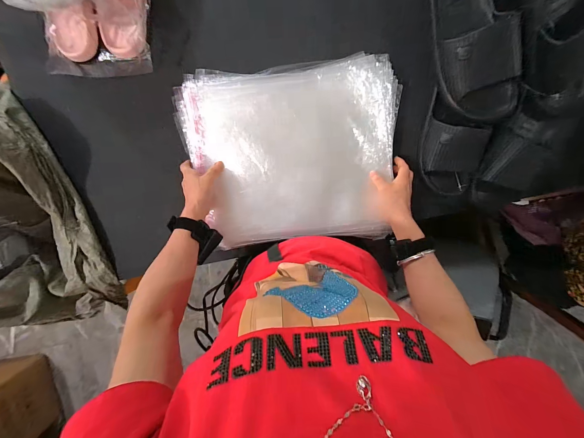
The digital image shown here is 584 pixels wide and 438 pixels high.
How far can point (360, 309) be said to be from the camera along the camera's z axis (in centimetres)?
22.9

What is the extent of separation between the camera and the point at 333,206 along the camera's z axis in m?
0.530

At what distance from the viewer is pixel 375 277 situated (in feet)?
1.437

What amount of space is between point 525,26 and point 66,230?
94.5cm

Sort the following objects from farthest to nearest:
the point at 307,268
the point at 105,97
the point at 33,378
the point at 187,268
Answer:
the point at 33,378 > the point at 105,97 > the point at 187,268 > the point at 307,268

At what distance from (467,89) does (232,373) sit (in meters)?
0.567

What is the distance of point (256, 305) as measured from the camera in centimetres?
23.6

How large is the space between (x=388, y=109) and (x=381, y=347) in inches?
16.74

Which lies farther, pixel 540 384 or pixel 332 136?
pixel 332 136

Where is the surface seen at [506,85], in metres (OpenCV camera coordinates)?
(0.370, -0.231, 0.445)

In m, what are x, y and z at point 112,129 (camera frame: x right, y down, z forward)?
(-0.369, -0.185, 0.530)

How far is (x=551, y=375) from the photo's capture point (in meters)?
0.234

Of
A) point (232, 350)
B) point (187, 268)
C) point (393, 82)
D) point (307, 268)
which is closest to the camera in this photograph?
point (232, 350)

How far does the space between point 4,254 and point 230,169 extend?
69.4cm

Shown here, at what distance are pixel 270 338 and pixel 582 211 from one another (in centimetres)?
73.2

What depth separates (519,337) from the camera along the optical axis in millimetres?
1400

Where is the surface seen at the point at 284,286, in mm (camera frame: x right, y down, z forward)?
(-8, 73, 279)

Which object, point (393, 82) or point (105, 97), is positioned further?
point (105, 97)

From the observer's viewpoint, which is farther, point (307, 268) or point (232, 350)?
point (307, 268)

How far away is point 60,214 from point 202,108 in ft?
1.201

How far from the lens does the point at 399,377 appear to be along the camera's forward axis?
19.0 cm

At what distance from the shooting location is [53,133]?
20.94 inches

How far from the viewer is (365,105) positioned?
1.582ft
